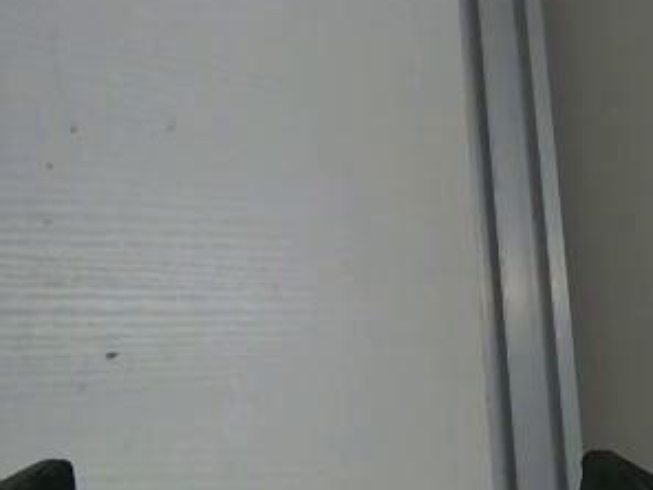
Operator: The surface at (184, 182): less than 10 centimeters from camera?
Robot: no
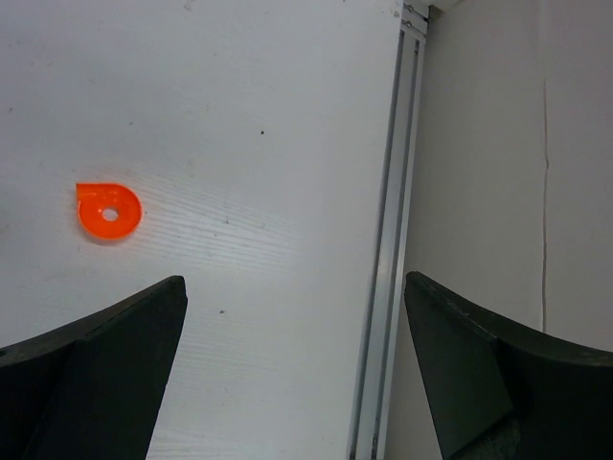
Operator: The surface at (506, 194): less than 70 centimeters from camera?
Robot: yes
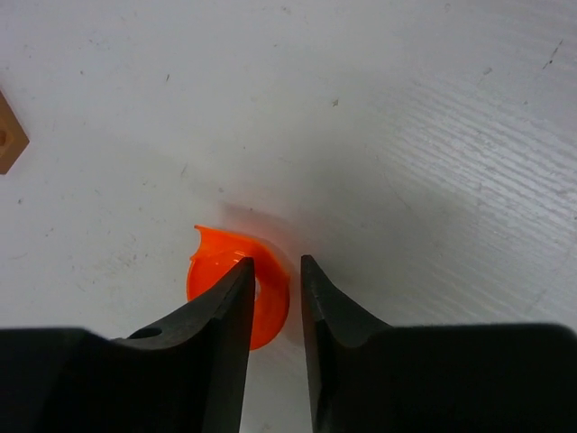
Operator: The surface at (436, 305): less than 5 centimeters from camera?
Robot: no
